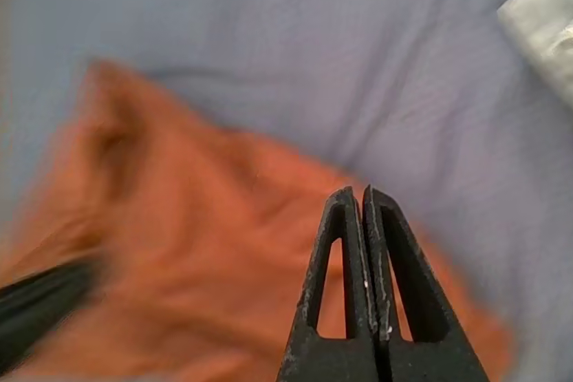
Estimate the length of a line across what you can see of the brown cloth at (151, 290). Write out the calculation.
Physical size ≈ 23.3 cm
Edge pixels: (109, 379), (229, 130)
Size in pixels = √((229 - 109)² + (379 - 130)²) = 276 px
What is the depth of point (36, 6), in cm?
40.2
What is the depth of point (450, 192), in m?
0.328
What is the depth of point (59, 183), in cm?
34.4
